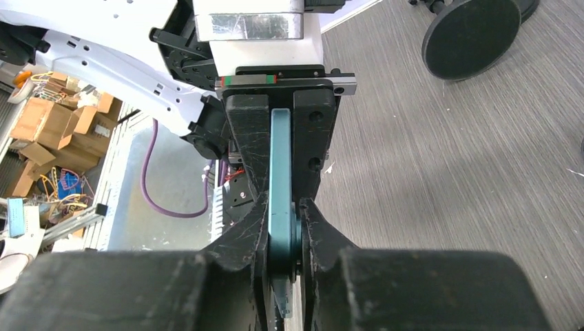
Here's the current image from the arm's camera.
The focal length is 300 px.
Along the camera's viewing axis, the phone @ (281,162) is 10.5 centimetres out.
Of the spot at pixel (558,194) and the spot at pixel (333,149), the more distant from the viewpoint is the spot at pixel (333,149).
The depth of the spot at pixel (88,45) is 36.0 centimetres.
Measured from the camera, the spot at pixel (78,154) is 273.3 centimetres away.
